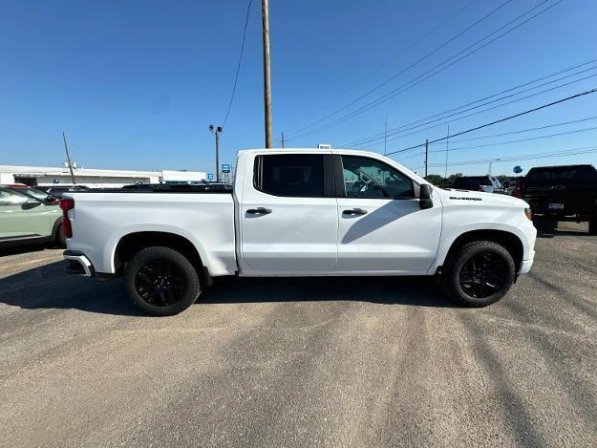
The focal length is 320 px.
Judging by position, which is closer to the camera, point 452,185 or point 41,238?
point 41,238

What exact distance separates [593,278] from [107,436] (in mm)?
6431

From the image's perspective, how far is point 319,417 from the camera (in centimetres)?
214

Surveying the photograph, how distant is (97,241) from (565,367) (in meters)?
4.59

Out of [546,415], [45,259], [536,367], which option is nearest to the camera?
[546,415]

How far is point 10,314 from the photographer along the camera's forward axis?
3.81m

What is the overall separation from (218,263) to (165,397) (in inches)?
58.9

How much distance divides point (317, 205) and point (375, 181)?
30.2 inches

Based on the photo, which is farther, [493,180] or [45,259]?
[493,180]

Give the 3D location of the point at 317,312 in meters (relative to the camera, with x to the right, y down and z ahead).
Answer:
(0.22, 1.04, 3.74)

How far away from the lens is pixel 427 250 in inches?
146

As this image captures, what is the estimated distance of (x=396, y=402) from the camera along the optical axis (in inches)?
89.5

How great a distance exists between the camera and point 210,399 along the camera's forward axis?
2331 mm

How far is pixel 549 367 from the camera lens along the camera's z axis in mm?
2647

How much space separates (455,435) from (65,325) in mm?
3861

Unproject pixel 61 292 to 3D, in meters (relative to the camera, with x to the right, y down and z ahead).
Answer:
(-3.35, 0.97, 4.53)

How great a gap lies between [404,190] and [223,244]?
7.03 ft

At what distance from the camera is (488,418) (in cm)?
211

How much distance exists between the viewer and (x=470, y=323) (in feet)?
11.4

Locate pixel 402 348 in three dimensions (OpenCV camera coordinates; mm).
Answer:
(969, 1154, 2972)

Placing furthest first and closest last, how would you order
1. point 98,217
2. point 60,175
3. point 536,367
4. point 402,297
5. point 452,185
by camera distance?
point 60,175, point 452,185, point 402,297, point 98,217, point 536,367

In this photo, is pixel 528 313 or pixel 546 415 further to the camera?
pixel 528 313

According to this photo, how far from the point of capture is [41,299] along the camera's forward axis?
169 inches
